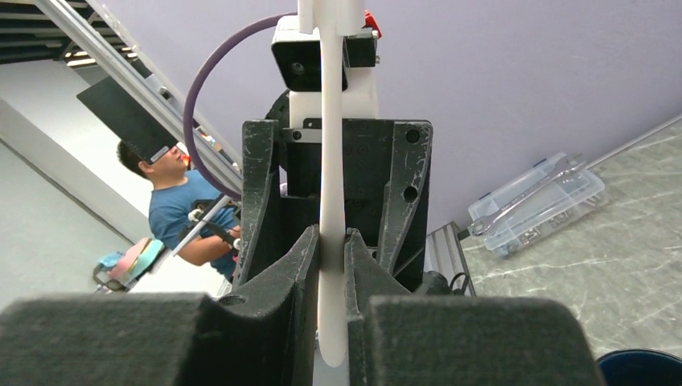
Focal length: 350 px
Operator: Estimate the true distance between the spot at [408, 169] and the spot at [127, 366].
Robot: The spot at [127, 366] lies at a distance from the spot at [408, 169] of about 17.4 centimeters.
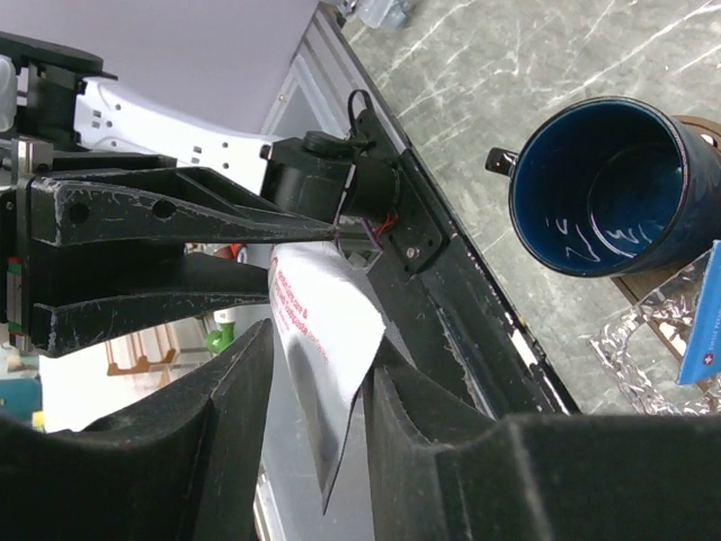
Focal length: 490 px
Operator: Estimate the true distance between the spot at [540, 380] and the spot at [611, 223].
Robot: The spot at [611, 223] lies at a distance from the spot at [540, 380] of about 14.0 centimeters.
